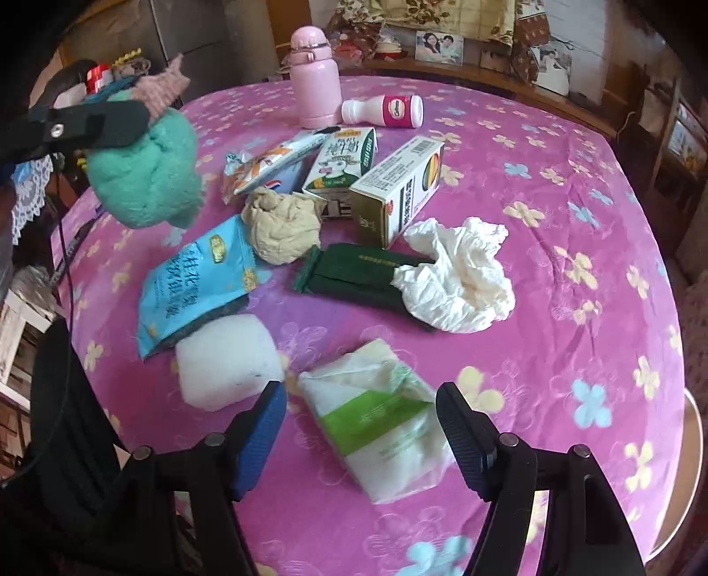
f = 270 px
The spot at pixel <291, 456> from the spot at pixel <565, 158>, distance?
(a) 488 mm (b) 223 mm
a
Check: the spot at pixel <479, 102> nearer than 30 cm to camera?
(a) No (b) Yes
a
